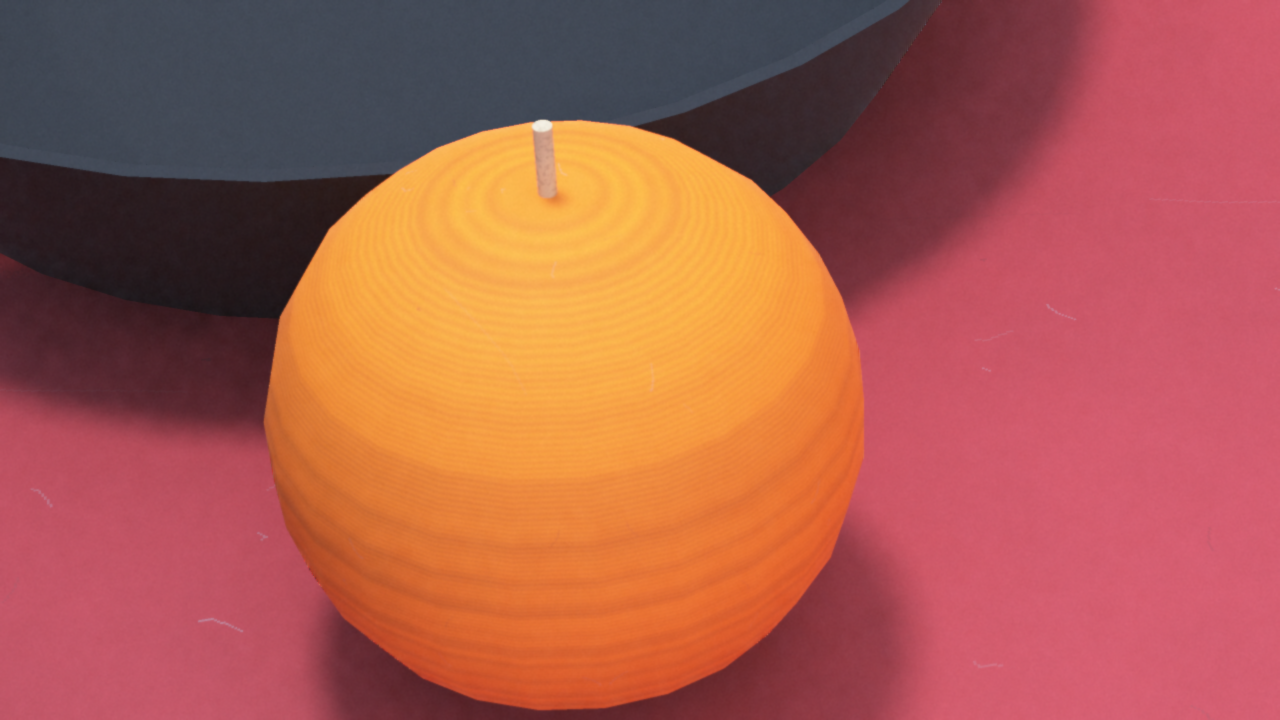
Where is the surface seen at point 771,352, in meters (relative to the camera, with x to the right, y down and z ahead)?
(0.016, -0.001, 0.365)

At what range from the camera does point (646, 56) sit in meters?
0.52

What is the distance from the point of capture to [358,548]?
0.37 m

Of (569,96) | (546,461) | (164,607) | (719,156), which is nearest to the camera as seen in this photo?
(546,461)

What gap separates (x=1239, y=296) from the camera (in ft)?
1.52

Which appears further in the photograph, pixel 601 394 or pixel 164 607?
pixel 164 607

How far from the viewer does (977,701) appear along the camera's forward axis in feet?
1.31

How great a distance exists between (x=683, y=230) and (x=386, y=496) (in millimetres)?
50

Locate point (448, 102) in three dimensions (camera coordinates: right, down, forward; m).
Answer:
(-0.033, -0.045, 0.509)

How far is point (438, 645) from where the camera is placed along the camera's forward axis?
1.215 feet

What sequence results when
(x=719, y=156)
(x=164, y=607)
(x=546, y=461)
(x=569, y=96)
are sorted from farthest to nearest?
1. (x=569, y=96)
2. (x=719, y=156)
3. (x=164, y=607)
4. (x=546, y=461)

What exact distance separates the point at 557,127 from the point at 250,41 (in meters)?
0.15

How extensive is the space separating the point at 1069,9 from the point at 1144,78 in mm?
25

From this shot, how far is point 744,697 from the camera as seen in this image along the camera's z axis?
1.319 ft

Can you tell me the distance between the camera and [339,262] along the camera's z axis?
37.5 cm

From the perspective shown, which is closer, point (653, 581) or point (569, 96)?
point (653, 581)

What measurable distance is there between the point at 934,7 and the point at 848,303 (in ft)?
0.18

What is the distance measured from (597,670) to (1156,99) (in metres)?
0.19

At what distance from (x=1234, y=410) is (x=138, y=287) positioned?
0.17 m

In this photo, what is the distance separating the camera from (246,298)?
1.524ft

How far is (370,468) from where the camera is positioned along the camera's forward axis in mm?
362

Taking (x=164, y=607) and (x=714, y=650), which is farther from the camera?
(x=164, y=607)

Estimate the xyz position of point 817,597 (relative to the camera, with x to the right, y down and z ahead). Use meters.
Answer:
(0.025, 0.034, 0.416)
